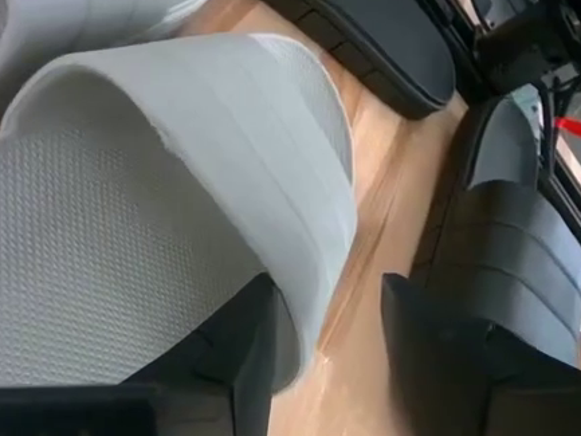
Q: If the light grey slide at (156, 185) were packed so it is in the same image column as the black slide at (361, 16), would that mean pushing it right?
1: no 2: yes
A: 2
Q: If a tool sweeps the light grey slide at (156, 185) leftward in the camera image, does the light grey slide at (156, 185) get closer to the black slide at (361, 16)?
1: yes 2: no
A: 2
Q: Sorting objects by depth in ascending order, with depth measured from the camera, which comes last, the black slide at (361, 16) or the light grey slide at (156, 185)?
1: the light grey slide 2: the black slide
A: 2
